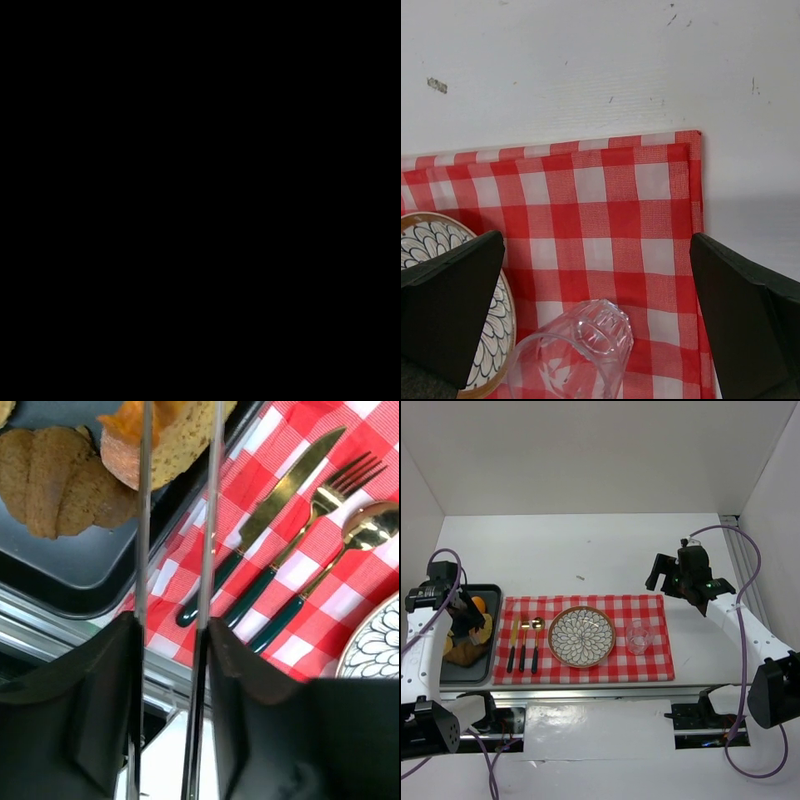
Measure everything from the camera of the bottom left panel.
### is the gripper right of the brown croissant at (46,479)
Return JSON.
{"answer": true}

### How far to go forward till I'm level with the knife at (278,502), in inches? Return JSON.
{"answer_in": 5.4}

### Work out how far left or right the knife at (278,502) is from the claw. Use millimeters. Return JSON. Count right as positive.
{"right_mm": 75}

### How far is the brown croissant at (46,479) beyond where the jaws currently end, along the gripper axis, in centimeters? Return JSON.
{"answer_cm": 9.5}

